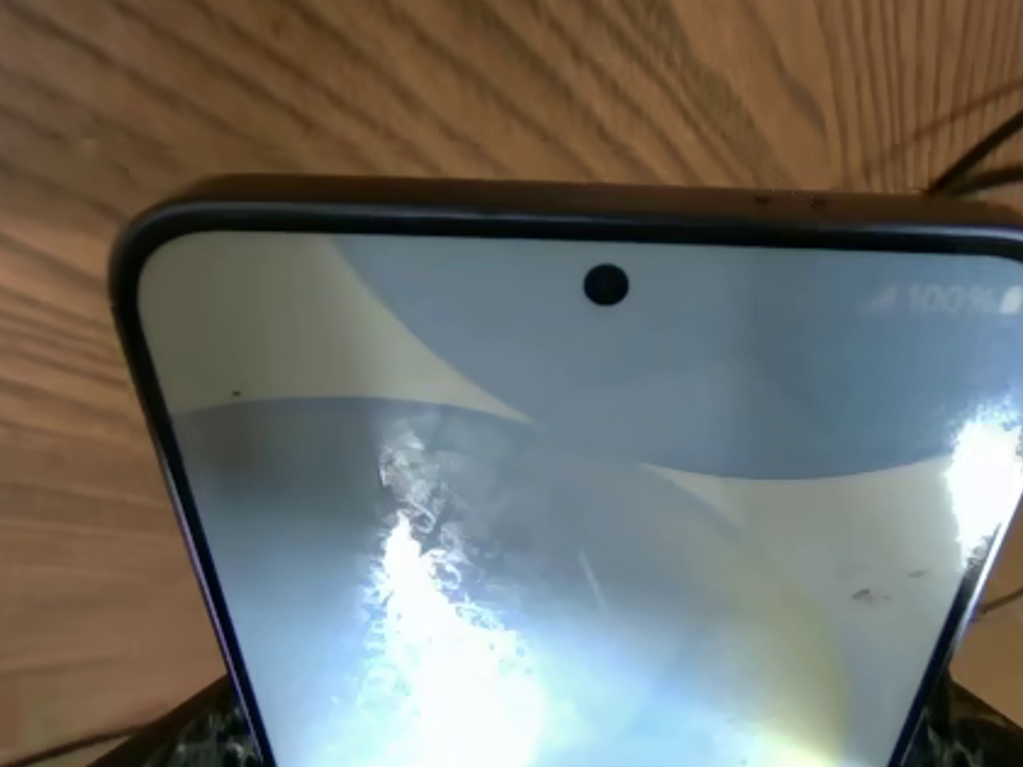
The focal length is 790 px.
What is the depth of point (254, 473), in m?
0.071
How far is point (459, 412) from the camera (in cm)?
6.9
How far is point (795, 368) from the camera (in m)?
0.067
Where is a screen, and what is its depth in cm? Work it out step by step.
Location: (597, 483)
Edge pixels: (179, 520), (1002, 542)
Size in pixels = sqrt((1002 - 179)**2 + (542 - 520)**2) = 823 px
Real size ~ 7.7 cm
Distance = focal length * real size / size in pixels = 790 * 7.7 / 823 = 7.4 cm
